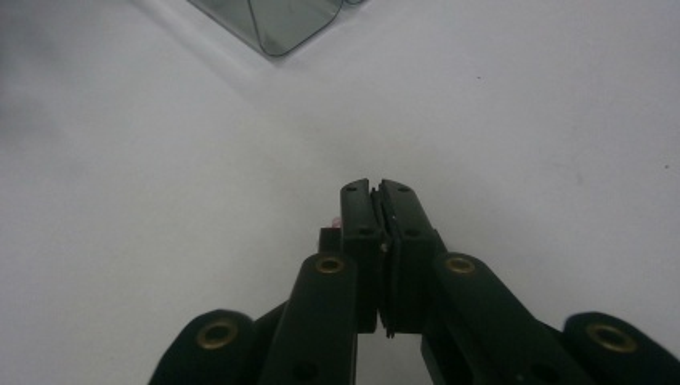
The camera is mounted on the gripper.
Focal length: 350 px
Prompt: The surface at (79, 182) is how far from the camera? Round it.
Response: 16 centimeters.

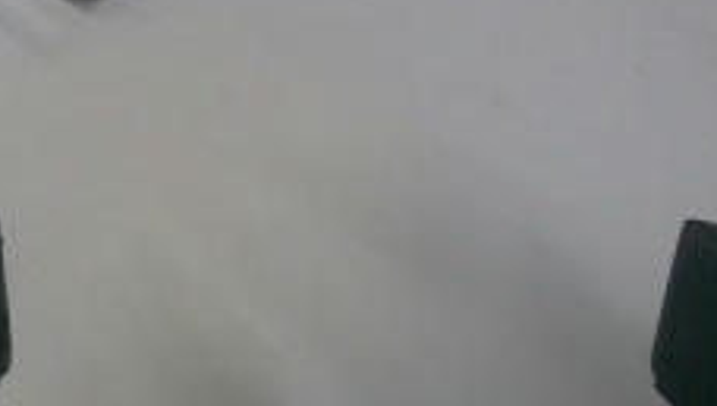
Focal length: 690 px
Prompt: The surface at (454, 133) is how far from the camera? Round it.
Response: 20 centimeters.

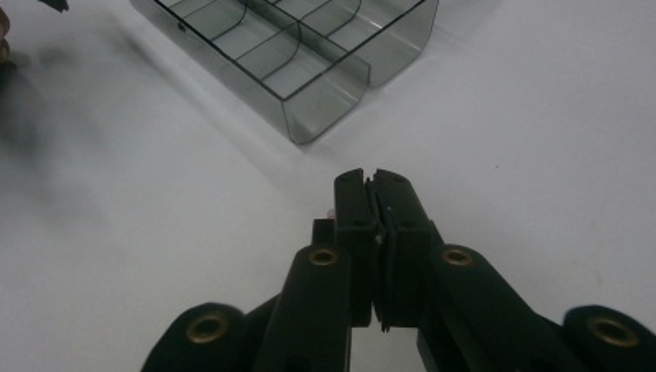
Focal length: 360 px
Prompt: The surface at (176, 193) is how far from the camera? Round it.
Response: 20 centimeters.

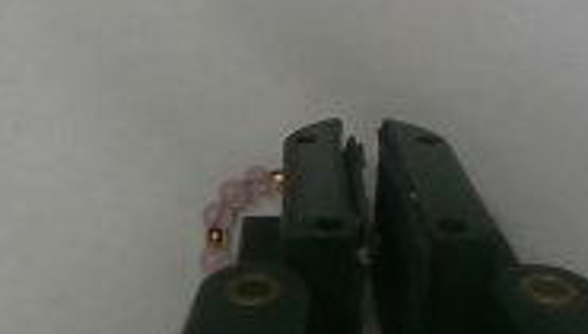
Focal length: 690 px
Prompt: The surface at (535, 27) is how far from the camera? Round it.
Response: 13 centimeters.

